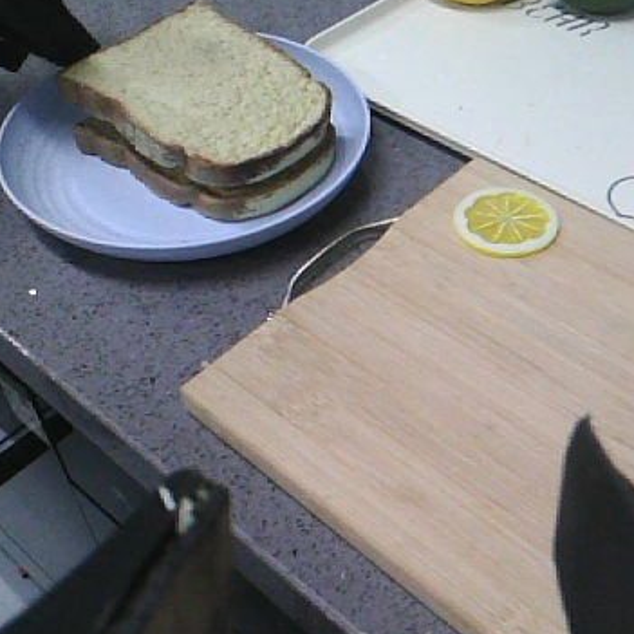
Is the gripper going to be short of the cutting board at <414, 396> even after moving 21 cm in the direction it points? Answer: yep
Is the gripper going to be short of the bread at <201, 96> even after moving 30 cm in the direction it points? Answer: yep
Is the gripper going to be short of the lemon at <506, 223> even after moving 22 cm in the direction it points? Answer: yep
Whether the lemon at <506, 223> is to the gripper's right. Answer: yep
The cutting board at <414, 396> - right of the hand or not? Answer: yep
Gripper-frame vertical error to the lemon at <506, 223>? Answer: down by 7.0 cm
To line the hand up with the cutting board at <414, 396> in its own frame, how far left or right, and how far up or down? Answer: right by 1.6 cm, down by 12.3 cm
